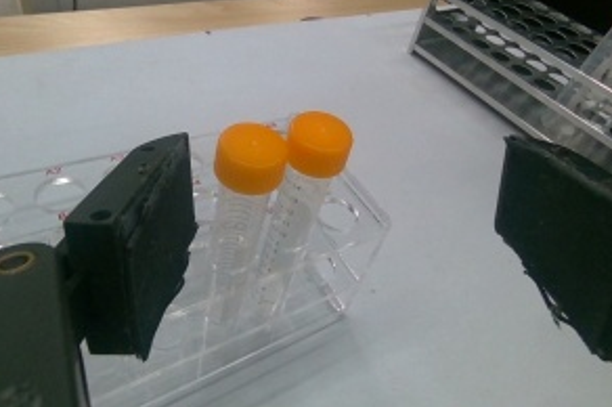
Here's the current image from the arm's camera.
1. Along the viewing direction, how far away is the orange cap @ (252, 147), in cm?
Looks like 13.1 centimetres.
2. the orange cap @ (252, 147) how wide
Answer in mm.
Maybe 20 millimetres.
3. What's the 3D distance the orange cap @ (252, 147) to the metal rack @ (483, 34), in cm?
About 36.3 centimetres, straight-line.
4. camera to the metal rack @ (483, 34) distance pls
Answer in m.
The camera is 0.422 metres from the metal rack @ (483, 34).
